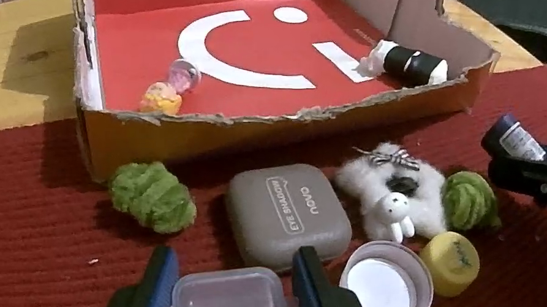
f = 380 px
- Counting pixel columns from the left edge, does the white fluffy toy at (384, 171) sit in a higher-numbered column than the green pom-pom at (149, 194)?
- Yes
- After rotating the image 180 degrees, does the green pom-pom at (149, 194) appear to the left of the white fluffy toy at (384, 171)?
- No
